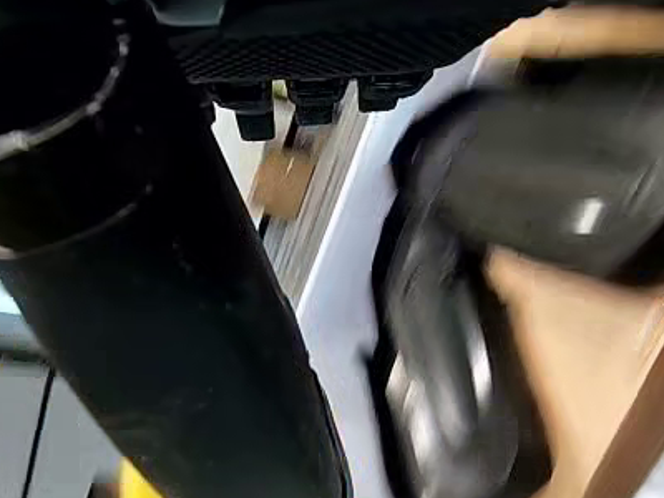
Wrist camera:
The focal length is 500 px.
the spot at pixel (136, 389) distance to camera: 62 millimeters
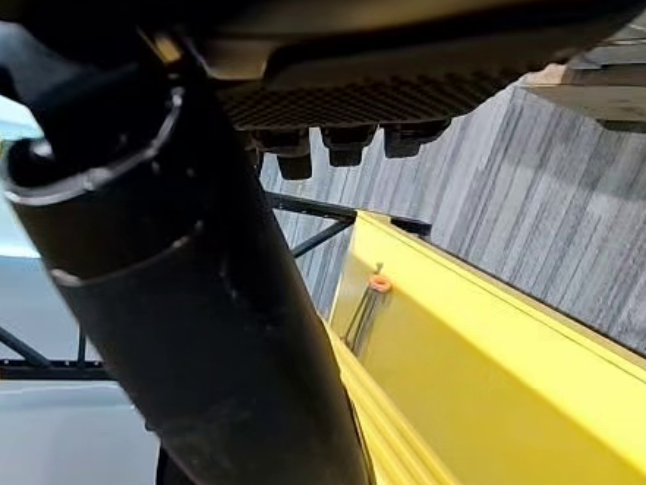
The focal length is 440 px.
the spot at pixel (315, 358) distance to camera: 65 millimeters
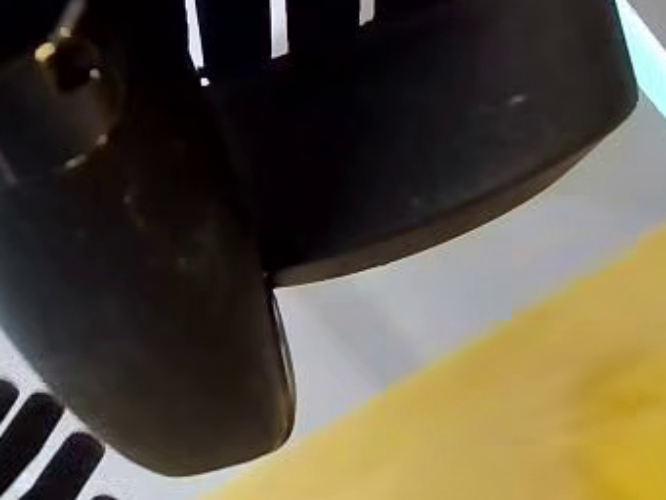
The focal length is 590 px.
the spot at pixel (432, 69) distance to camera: 83 millimeters
